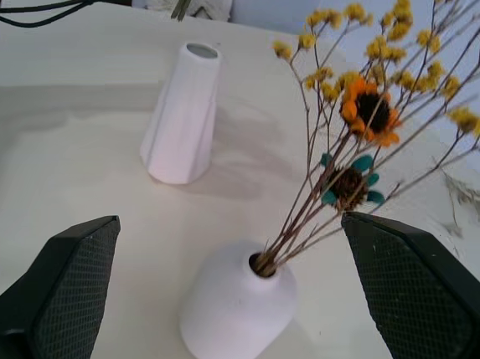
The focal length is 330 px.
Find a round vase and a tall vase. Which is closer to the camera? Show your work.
Round vase: at (237, 318), depth ~ 20.8 cm
Tall vase: at (183, 113), depth ~ 32.4 cm
Compare the depths: 20.8 < 32.4
Closer to the camera: round vase
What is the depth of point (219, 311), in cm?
21.4
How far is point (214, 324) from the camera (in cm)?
22.0
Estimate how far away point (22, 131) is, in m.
0.374
